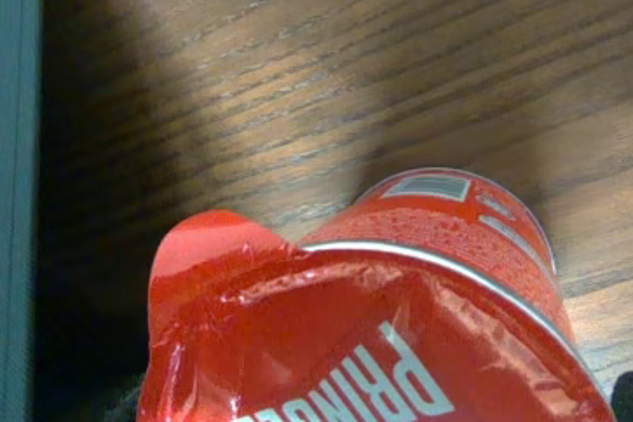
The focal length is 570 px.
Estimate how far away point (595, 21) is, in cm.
15.2
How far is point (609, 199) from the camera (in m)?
0.158
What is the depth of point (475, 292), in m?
0.069
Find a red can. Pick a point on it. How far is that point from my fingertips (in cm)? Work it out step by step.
Where the fingertips would meet: pixel (377, 418), depth ≈ 9.5 cm
Red can: pixel (370, 396), depth ≈ 6.8 cm
Ahead = object depth - fingertip depth = 6.8 - 9.5 = -2.7 cm
Right of the fingertips ≈ -0.1 cm
Down from the fingertips ≈ -1.3 cm
Straight-line distance = √(ahead² + right² + down²) = √((-2.7)² + (-0.1)² + (-1.3)²) = 3.0 cm
